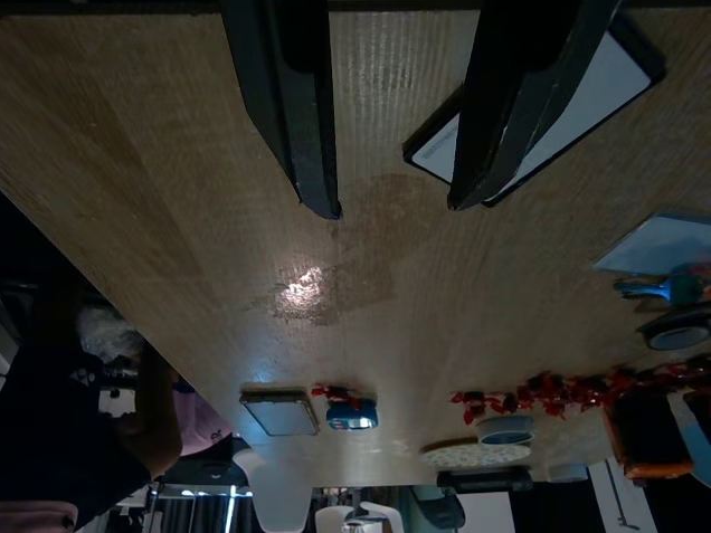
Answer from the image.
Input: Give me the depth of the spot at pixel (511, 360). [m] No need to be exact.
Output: It's roughly 0.44 m from the lens.
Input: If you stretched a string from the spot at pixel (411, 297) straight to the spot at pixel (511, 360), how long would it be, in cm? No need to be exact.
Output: Just about 17 cm.
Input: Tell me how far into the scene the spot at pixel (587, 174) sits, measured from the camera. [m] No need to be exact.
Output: The spot at pixel (587, 174) sits about 0.23 m away.
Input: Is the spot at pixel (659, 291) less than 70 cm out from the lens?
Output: yes
